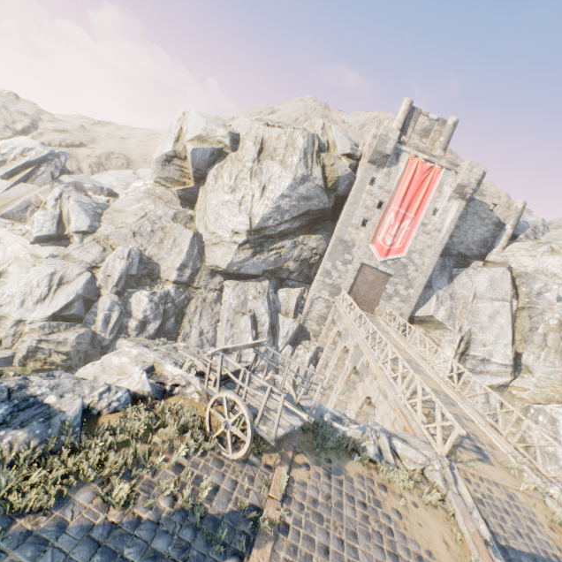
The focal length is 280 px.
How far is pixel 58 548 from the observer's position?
3.37 metres

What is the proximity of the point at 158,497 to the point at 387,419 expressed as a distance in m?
9.38

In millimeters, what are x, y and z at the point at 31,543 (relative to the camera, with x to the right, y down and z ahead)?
(-2935, 3081, 3328)

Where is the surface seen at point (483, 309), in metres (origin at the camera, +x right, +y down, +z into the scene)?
(17.66, 2.49, 24.60)

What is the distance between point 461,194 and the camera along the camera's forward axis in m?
23.6

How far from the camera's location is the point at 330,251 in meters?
25.0

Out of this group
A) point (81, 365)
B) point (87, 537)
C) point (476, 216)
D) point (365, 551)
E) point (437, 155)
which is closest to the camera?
point (87, 537)

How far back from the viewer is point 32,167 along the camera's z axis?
1024 inches

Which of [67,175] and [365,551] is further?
[67,175]

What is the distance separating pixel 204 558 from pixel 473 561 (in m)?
5.03

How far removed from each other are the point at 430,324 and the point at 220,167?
24340mm

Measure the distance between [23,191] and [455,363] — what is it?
3521 cm

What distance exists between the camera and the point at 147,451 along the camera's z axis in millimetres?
4713

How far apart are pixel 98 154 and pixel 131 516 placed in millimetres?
51612

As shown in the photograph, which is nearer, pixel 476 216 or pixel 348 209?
pixel 348 209

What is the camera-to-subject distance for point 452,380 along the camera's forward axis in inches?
926

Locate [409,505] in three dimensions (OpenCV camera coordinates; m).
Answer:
(2.75, 4.80, 6.04)

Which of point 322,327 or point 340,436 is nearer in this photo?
point 340,436

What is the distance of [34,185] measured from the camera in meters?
25.4

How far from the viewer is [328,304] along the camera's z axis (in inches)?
1019

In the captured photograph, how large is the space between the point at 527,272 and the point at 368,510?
2889cm

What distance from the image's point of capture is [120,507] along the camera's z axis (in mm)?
4010

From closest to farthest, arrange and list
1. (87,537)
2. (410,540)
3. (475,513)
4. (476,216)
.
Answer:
(87,537) → (410,540) → (475,513) → (476,216)
